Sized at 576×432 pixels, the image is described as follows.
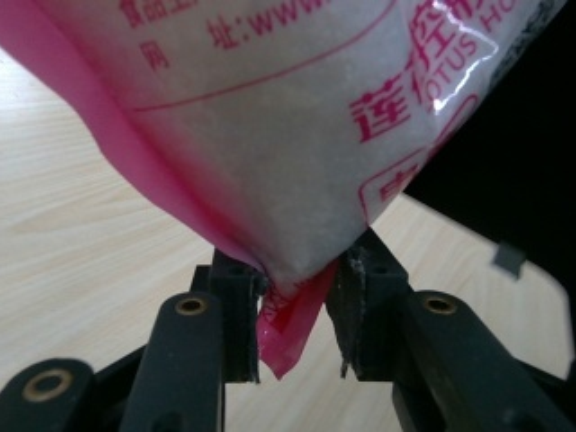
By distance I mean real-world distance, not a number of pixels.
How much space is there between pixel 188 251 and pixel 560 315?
0.866 feet

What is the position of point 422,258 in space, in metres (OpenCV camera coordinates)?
(0.095, 0.030, 0.285)

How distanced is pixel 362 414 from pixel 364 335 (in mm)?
100

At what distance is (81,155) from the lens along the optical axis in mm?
240

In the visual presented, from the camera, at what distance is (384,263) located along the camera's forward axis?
8.0cm

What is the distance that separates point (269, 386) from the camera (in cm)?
15.4

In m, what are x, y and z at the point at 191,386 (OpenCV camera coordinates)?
(-0.013, 0.023, 0.053)

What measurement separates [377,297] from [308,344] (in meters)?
0.11

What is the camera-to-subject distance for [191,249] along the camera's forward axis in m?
0.20

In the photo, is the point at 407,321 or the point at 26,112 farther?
the point at 26,112

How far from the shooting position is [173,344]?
0.06m

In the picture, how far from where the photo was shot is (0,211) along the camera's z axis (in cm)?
17.7

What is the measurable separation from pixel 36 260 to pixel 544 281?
357mm

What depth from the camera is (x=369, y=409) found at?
0.534ft

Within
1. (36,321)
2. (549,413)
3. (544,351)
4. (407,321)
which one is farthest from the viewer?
(544,351)

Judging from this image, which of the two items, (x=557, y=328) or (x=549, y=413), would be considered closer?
(x=549, y=413)

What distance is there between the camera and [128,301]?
6.38 inches

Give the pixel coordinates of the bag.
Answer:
(283, 116)
